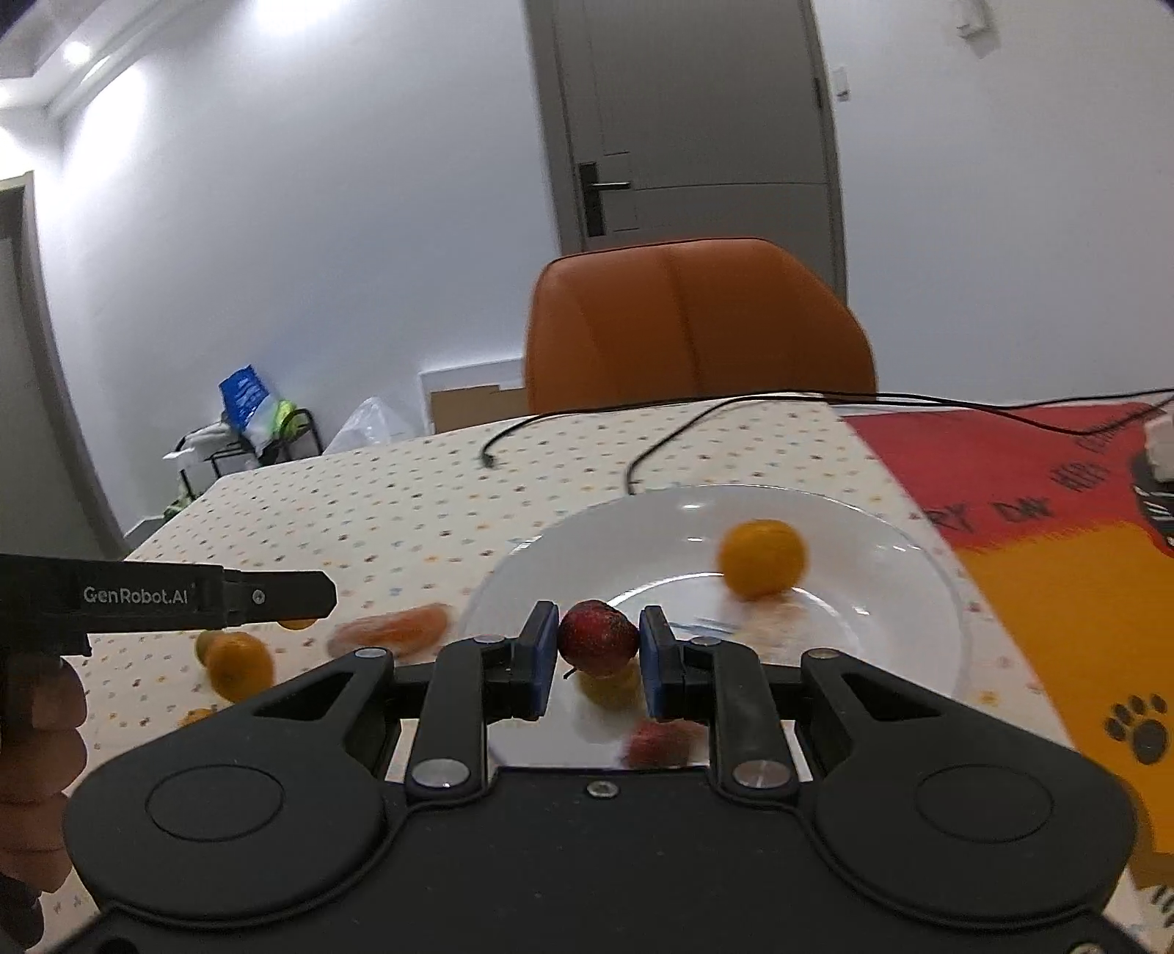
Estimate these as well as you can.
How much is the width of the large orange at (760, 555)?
Roughly 43 millimetres.
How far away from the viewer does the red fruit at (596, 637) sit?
Looks like 125 millimetres.
